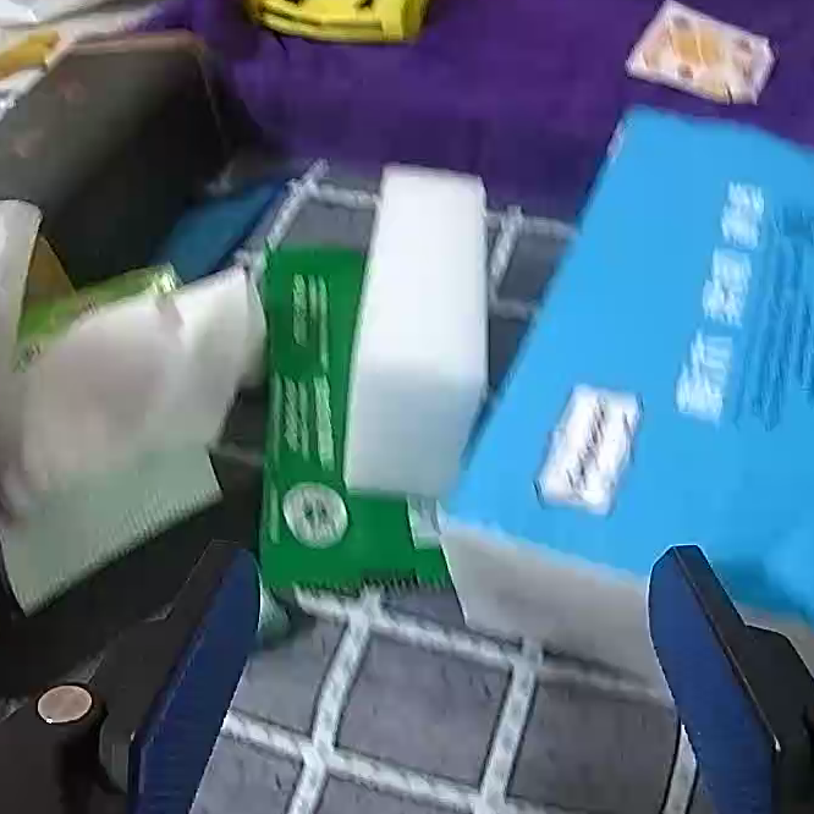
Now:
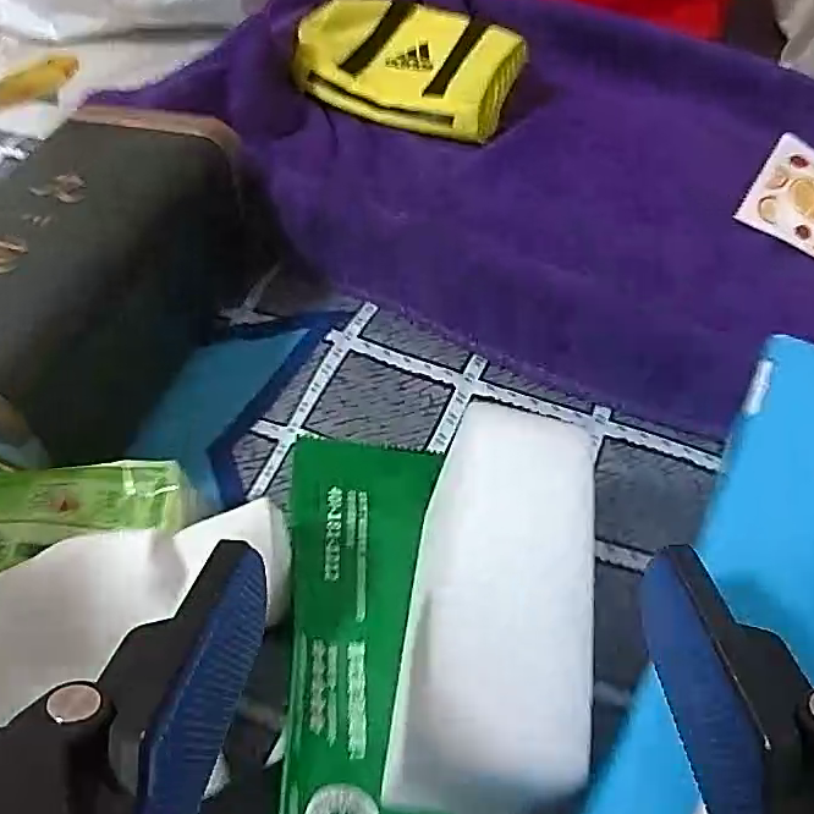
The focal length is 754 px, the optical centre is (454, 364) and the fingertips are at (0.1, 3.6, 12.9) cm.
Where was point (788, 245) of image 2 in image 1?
[675, 88]
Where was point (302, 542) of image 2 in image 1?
[275, 318]
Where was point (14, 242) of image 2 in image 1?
[36, 134]
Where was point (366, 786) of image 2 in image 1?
[332, 483]
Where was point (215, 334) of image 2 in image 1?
[198, 200]
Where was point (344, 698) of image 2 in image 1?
[313, 424]
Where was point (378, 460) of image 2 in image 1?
[333, 259]
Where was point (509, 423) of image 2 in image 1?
[419, 182]
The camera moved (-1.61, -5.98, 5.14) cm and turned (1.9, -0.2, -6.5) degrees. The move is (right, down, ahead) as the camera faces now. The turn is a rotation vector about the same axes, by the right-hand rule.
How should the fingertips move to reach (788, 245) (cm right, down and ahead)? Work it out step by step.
Same point in image 1: (675, 88)
Lens distortion: too large to triangulate
Depth ≈ 27.8 cm
Right of the camera ≈ 13.4 cm
Down from the camera ≈ -4.8 cm
Offset = (right, down, depth) − fingertips = (13.4, -4.8, 27.8) − (0.1, 3.6, 12.9) = (13.3, -8.4, 14.9) cm
If I closed now, would that point be between the fingertips? no
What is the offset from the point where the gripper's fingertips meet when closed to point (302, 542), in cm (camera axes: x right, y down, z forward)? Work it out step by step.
Same point in image 1: (275, 318)
Lens distortion: small
Corrected for the turn = (275, 318) rotated by (-1.9, 0.2, 6.5) degrees = (283, 323)
Shift in y = 323 − 542 = -219 px
Pixels from centre = 323 − 364 = -41 px
Depth = (focal length × move down − pixels from centre × move ahead) / shift = (754 × (-5.98) − (-41) × 5.14) / (-219) = (-4508.92 − (-210.74)) / (-219) = -4298.18 / (-219) = 19.6 cm
Right of the camera ≈ -4.1 cm
Down from the camera ≈ 4.8 cm
Offset = (right, down, depth) − fingertips = (-4.1, 4.8, 19.6) − (0.1, 3.6, 12.9) = (-4.2, 1.2, 6.7) cm
If I closed now, would that point be between the fingertips? no
